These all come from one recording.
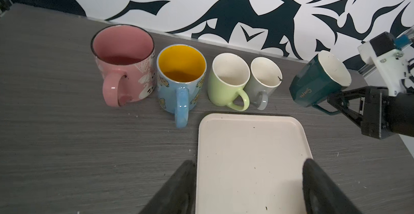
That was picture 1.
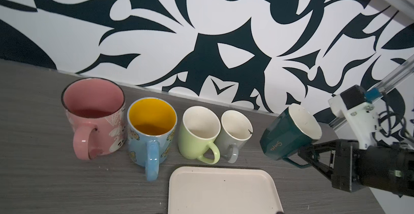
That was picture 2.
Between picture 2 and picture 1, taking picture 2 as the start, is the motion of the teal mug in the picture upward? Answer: yes
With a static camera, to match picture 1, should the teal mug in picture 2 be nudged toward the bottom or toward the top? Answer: toward the top
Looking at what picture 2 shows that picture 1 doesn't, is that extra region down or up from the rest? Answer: up
